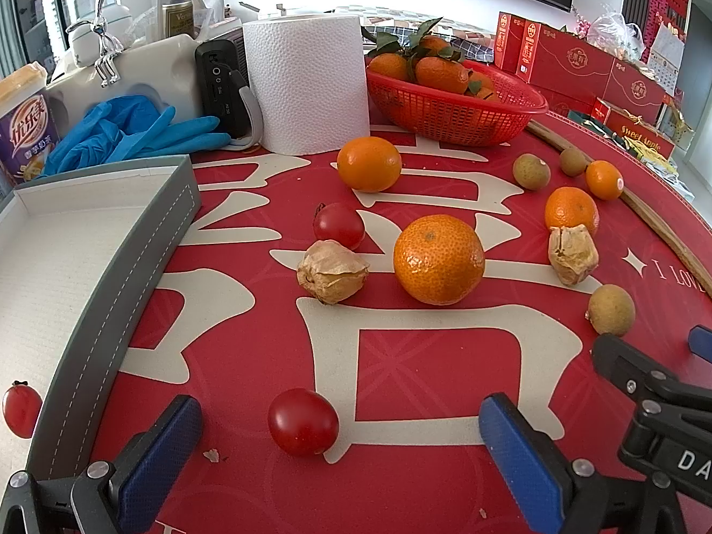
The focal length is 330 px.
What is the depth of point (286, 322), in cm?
13.6
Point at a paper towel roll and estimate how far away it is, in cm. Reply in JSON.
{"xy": [307, 67], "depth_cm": 16.4}
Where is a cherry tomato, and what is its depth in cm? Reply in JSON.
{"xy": [301, 419], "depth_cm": 9.4}
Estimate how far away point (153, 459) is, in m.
0.072
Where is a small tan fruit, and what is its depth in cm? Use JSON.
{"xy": [531, 171], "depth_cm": 18.2}
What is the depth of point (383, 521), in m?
0.090
